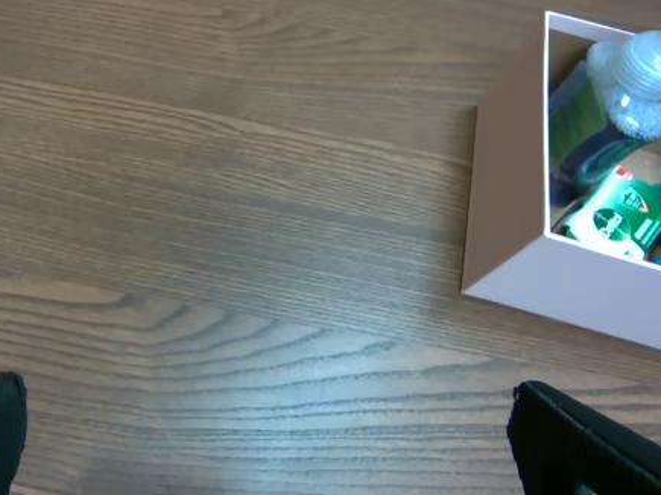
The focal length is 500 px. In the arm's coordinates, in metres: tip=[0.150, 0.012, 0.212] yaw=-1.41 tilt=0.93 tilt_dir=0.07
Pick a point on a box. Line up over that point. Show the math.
Box: at (654, 305)
Where the gripper would land: (224, 447)
Offset right in the picture ≈ 0.254 m
Offset up in the picture ≈ 0.077 m
Picture right, in the arm's axes = (cos(yaw), sin(yaw)) = (cos(-1.41), sin(-1.41)) = (0.160, -0.987)
Picture up, in the arm's axes = (-sin(yaw), cos(yaw)) = (0.987, 0.160)
Move = offset right · picture right + offset up · picture up = 0.254 · (0.160, -0.987) + 0.077 · (0.987, 0.160) = (0.117, -0.238) m
Target = tip + move = (0.150, 0.012) + (0.117, -0.238) = (0.267, -0.226) m
Length of the move = √(0.117² + (-0.238)²) = 0.265 m
Lined up before moving (within 0.02 m)? 0.265 ≥ 0.02, so no
